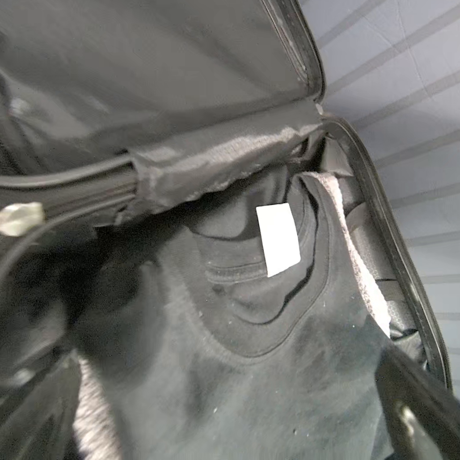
Q: Do I correct left or right to get aligned with the luggage? Reply in plain English.
A: For the luggage, it's left.
Q: How far does the hand need to go straight ahead to be even with the luggage (inches)? Reply in plain English.
A: I'd say 4.3 inches.
Q: What is the vertical displacement of the luggage from the gripper axis in the gripper's own frame (inches)? Reply in plain English.
A: Estimate: 2.6 inches up.
Q: How far must the fingertips go to be at the white tag (inches)? Reply in plain English.
A: The fingertips are 5.5 inches from the white tag.
